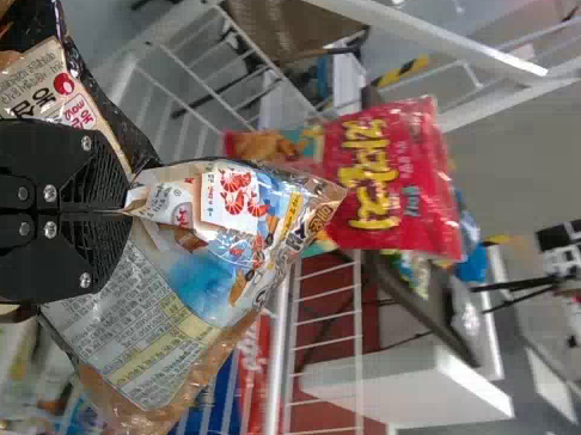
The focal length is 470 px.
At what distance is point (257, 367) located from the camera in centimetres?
47.4

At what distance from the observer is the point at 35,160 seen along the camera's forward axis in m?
0.123

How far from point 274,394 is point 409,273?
2.797 ft

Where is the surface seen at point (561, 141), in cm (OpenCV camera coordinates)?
(104.6, -29.4, 180.3)

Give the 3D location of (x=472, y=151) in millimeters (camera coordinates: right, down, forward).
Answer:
(741, -271, 1908)

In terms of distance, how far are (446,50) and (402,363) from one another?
1.516 meters

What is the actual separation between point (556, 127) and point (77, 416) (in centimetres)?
185.8

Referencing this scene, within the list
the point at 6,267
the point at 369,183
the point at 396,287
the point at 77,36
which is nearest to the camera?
the point at 6,267

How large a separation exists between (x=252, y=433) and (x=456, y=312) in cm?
115.0

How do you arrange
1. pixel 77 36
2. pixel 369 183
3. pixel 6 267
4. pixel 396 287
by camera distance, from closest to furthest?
pixel 6 267
pixel 369 183
pixel 396 287
pixel 77 36

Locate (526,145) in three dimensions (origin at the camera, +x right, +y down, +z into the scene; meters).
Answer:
(0.930, -0.286, 1.843)

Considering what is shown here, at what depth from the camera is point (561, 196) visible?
80.05 inches

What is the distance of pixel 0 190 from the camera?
0.366 ft

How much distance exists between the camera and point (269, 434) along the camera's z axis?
0.439 m

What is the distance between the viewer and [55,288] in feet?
0.437

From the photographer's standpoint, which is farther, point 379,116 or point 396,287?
point 396,287

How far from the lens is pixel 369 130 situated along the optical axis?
0.465 metres

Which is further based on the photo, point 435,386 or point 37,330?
point 435,386

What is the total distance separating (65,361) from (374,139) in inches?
14.92

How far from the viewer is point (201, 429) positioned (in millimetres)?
423

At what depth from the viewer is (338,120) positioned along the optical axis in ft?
1.583

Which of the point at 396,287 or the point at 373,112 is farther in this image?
the point at 396,287

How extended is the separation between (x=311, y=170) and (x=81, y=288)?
0.324 m
